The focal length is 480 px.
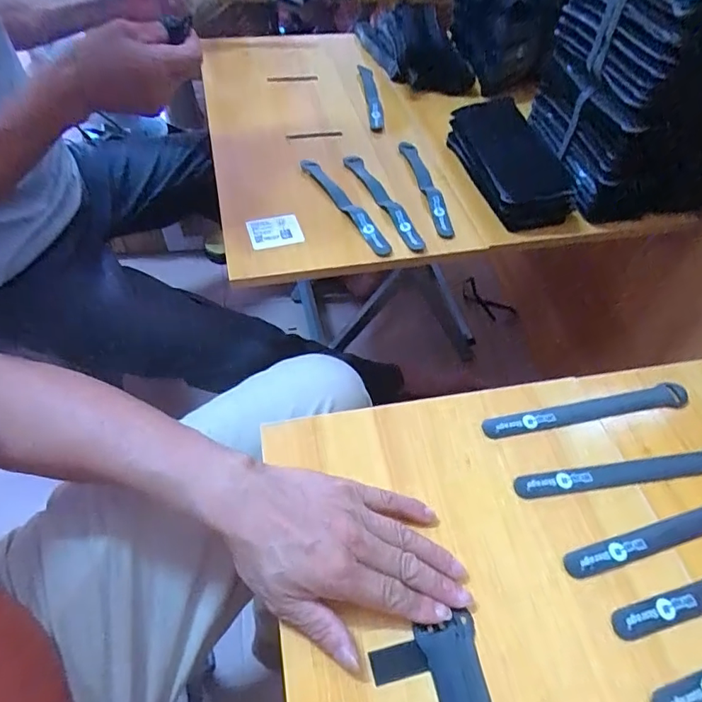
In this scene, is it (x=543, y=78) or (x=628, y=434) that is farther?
(x=543, y=78)

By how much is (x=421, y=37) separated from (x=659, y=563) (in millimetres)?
846

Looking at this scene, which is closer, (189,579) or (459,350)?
(189,579)

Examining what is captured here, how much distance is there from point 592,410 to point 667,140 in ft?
1.09

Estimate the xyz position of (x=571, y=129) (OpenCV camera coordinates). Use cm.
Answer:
(28.0, -28.1, 61.5)

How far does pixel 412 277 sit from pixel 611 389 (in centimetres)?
47.5

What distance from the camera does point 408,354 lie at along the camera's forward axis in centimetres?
100.4

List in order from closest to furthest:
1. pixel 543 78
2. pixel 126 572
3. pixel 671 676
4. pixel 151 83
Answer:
pixel 671 676 → pixel 126 572 → pixel 151 83 → pixel 543 78

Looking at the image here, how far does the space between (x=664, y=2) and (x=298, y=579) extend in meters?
0.60

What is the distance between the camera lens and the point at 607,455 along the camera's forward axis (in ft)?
1.36

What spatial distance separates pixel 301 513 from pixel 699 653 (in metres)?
0.28

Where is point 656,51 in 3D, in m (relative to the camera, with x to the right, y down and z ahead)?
(0.308, -0.302, 0.489)

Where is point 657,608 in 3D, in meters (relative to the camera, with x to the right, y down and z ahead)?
(0.217, 0.182, 0.343)

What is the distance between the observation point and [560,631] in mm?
335

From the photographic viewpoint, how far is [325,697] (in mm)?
303

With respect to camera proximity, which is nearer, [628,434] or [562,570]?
[562,570]

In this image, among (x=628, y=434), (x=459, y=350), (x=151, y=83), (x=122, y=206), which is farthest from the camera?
(x=459, y=350)

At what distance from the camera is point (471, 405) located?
1.432ft

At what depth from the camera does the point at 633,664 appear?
32.4 centimetres

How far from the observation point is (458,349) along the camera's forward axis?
102.1 centimetres

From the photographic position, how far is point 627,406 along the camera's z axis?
1.469 feet

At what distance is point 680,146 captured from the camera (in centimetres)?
55.1

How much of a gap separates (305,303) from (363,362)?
0.28 m
